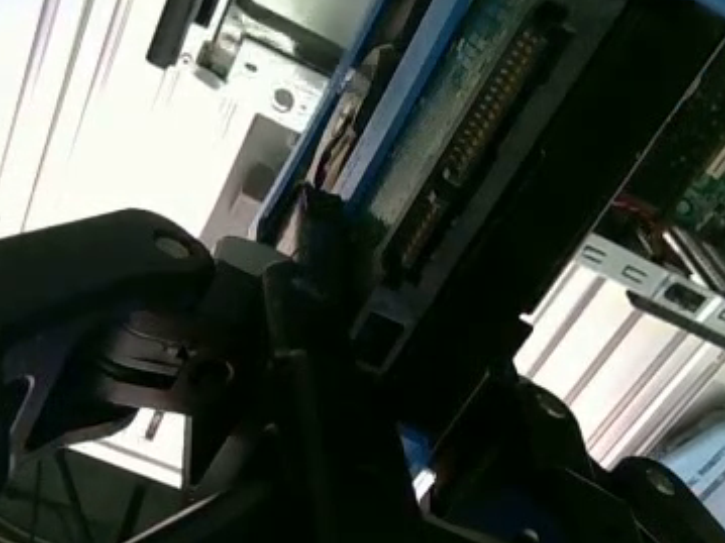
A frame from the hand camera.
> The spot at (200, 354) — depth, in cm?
approx. 11.0 centimeters
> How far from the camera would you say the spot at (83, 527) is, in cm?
approx. 172.7 centimeters
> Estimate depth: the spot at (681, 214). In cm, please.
approx. 52.1 centimeters
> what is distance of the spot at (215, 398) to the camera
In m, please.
approx. 0.112 meters
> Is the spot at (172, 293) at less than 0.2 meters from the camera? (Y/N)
Y
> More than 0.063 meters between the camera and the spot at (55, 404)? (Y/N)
Y
